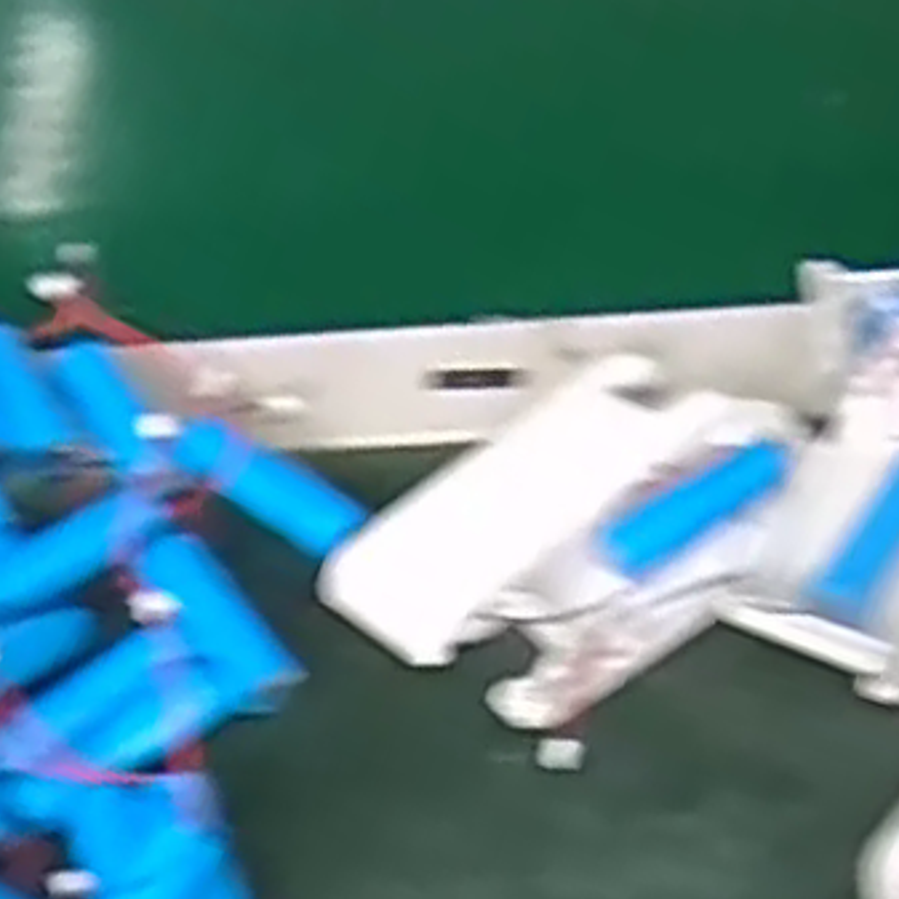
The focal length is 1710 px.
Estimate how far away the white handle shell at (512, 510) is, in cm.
41.6
